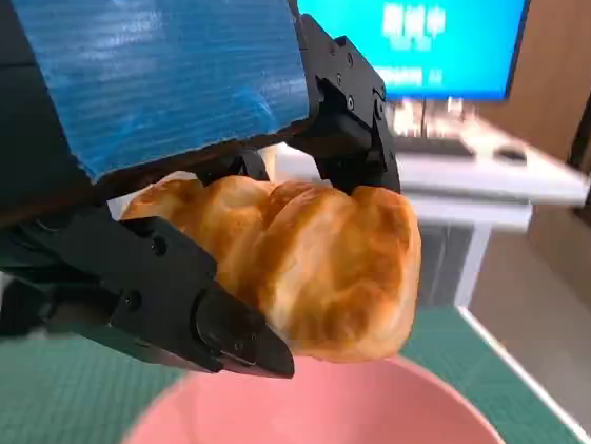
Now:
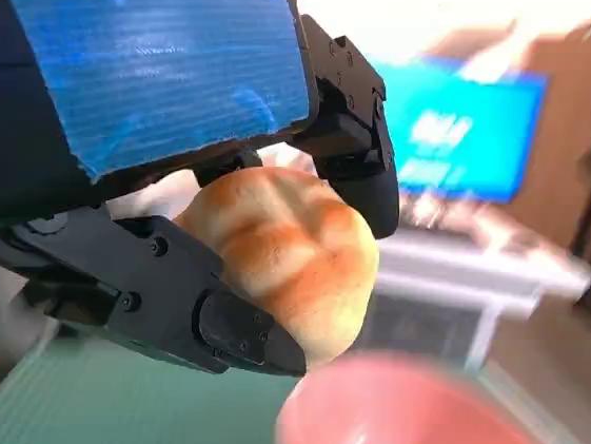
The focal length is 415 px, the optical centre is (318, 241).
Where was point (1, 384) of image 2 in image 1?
out of view
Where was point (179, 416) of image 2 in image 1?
[60, 423]
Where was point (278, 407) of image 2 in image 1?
hidden
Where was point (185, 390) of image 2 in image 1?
[77, 384]
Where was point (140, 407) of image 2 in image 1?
[7, 418]
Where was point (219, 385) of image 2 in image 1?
[124, 370]
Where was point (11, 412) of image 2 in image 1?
out of view
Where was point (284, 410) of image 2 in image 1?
out of view
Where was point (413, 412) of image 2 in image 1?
[356, 394]
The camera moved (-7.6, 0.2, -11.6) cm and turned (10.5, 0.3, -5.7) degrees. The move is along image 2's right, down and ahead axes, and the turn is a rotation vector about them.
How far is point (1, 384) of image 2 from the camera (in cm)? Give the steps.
In image 1: out of view, so can't triangulate
Depth: about 38.3 cm
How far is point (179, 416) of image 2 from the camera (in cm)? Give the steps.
In image 1: (60, 423)
Lens distortion: small
With the camera's turn undone = (60, 423) rotated by (-10.5, -0.3, 5.7) degrees = (8, 493)
Shift in x = 8 - 179 = -171 px
Pixels from centre = 8 - 318 = -310 px
Depth = (focal length * move right - pixels from centre * move ahead) / shift = (415 * (-7.6) - (-310) * (-11.6)) / (-171) = (-3154 - 3596) / (-171) = -6750 / (-171) = 39.5 cm
